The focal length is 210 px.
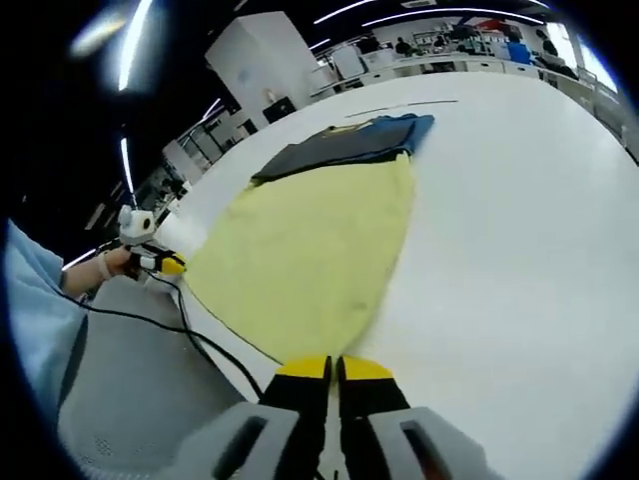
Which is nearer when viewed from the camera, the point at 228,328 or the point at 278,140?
the point at 228,328

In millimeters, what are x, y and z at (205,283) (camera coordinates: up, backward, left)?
(-40, -257, 176)

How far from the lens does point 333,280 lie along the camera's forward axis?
0.528 ft

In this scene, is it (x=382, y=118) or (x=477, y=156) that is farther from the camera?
(x=382, y=118)

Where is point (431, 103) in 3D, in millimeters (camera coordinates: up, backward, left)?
(324, -325, -218)

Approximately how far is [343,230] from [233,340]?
0.482 feet

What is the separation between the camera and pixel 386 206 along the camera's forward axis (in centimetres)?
18.6

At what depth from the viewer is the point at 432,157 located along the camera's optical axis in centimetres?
20.9

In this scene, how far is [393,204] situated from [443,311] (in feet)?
0.363

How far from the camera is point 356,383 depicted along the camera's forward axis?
0.259 ft

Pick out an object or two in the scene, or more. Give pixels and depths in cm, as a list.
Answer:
- yellow garment [311,260]: 18.5 cm

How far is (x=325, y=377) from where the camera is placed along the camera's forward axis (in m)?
0.083

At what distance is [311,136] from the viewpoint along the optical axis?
45.6cm

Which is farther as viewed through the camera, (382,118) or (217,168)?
(217,168)

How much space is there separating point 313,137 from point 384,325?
0.444m

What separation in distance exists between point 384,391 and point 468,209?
0.491 feet

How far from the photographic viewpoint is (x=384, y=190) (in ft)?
0.661

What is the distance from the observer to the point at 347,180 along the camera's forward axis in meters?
0.243
